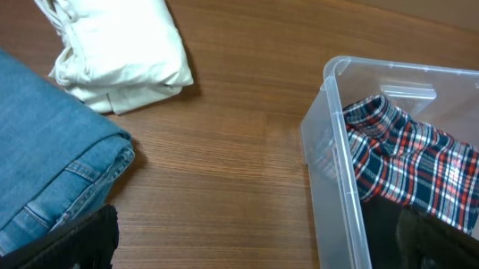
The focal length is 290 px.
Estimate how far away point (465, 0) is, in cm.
56.5
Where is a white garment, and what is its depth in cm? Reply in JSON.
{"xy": [121, 67], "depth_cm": 33.5}
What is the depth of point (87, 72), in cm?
32.5
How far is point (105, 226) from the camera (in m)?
0.087
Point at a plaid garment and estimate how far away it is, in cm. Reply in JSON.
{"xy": [421, 169], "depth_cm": 37.9}
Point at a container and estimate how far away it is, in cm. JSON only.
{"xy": [466, 101], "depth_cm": 42.1}
